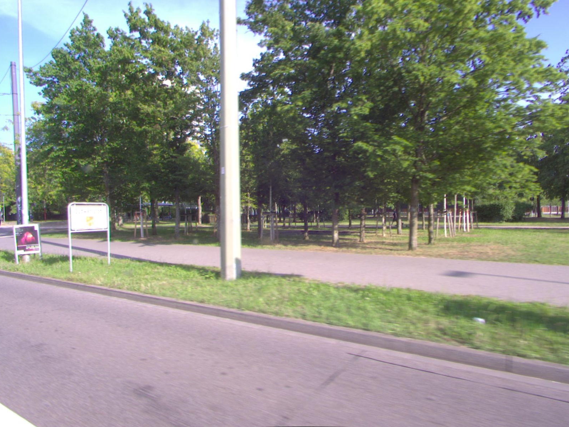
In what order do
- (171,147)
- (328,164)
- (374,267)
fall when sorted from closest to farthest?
(374,267) → (328,164) → (171,147)

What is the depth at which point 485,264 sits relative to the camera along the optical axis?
27.0 ft

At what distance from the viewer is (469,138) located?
34.8ft

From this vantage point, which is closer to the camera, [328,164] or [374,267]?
[374,267]

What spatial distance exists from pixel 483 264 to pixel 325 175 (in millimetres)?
6360

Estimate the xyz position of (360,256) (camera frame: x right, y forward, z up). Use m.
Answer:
(2.22, 10.05, -1.21)

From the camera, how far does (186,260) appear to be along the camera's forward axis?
10545 mm

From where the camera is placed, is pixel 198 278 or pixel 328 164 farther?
pixel 328 164

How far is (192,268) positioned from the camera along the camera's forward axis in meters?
8.85

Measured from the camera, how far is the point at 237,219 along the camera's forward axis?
7.59 m

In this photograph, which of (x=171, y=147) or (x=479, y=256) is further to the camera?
(x=171, y=147)

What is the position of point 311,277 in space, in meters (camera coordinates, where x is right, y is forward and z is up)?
(0.59, 7.49, -1.32)

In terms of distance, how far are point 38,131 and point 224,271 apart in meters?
24.3

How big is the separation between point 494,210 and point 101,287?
118ft

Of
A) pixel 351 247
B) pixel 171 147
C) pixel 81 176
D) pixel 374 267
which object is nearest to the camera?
pixel 374 267

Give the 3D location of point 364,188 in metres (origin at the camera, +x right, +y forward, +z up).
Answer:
(3.11, 13.35, 0.92)

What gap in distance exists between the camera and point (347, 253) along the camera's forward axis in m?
11.0

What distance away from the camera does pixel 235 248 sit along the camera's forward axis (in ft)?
24.7

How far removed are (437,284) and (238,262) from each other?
4.06 m

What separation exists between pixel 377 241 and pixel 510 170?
23.5ft

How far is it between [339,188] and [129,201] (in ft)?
53.0

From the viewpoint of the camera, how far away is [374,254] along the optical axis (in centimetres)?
1076

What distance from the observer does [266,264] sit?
9255mm
